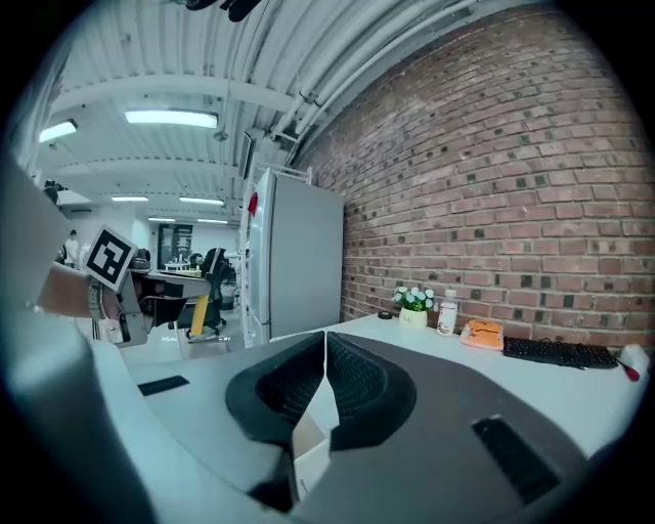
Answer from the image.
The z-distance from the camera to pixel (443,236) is 57 centimeters.
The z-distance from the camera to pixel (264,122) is 159 centimeters.
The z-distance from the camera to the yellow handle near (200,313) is 20 centimeters.
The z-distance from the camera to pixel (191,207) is 308 centimeters.
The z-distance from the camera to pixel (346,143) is 112 centimeters.
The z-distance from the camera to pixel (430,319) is 59 centimeters.
